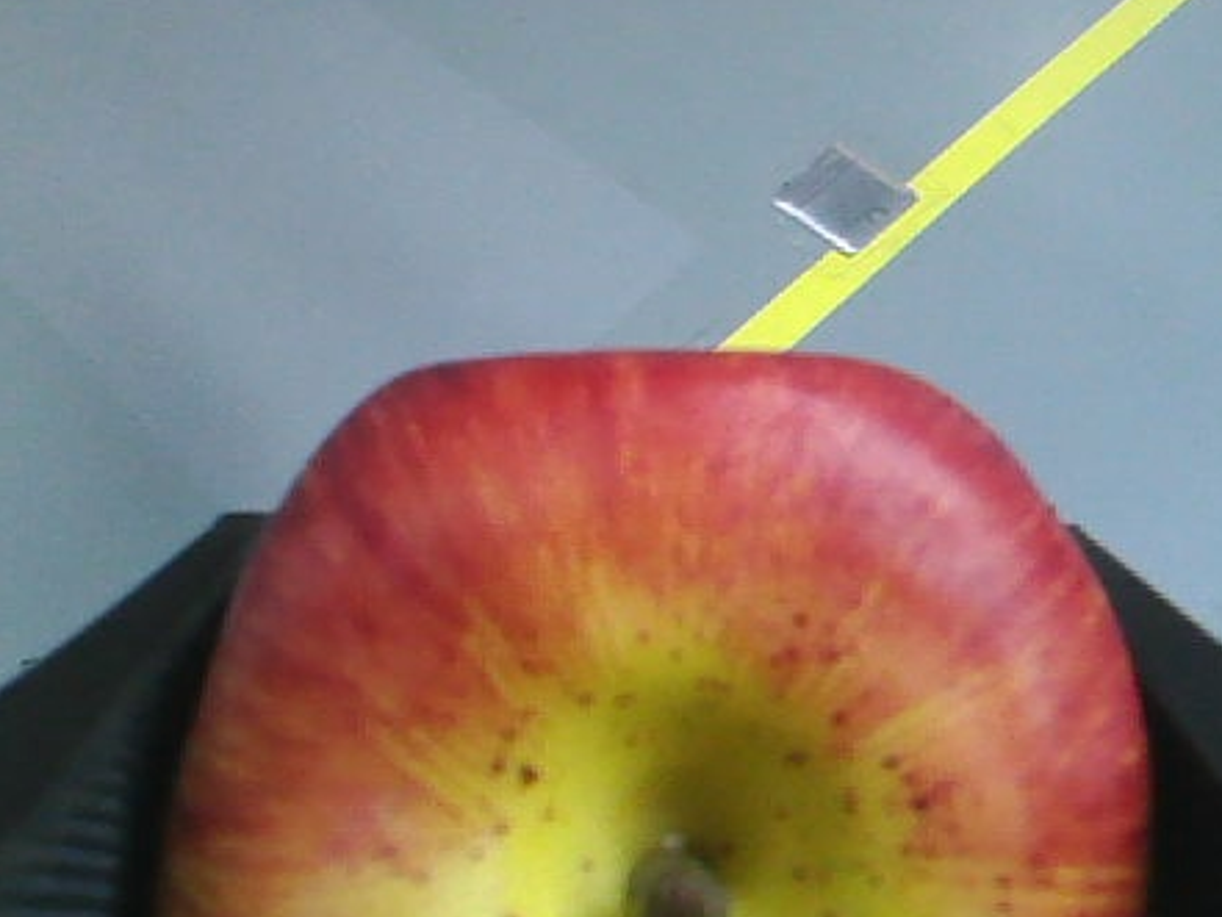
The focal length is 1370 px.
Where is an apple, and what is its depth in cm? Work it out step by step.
Pixel: (633, 666)
Edges: (209, 667), (1131, 667)
Apparent size = 1131 - 209 = 922 px
True size ~ 6.1 cm
Distance from the camera = focal length * true size / apparent size = 1370 * 6.1 / 922 = 9.1 cm
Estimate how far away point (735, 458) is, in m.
0.092
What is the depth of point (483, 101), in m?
1.593
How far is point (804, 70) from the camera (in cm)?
159.6
